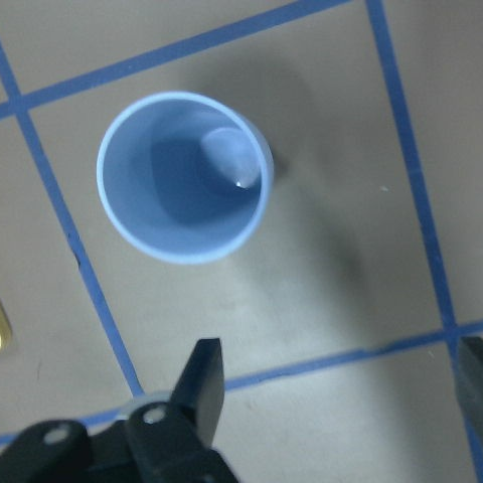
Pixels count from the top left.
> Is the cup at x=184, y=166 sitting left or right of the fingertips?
left
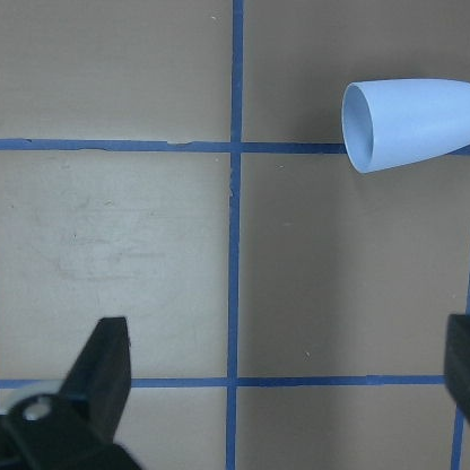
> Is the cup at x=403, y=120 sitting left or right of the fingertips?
right
